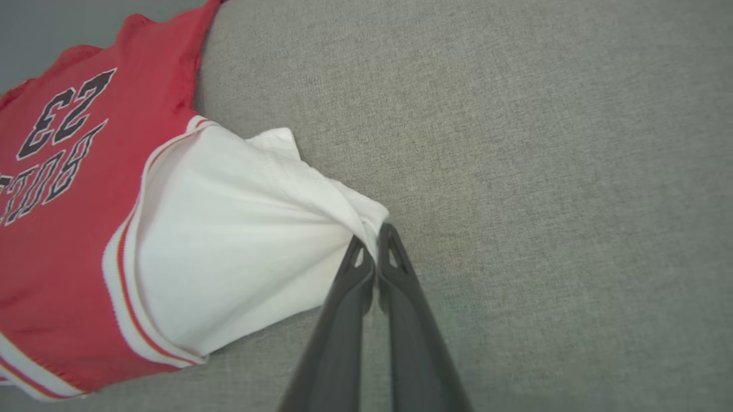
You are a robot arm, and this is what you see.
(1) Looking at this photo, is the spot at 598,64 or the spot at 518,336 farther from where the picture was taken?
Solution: The spot at 598,64.
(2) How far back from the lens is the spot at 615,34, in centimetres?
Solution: 15.6 centimeters.
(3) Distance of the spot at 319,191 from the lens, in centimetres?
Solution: 11.4 centimeters.
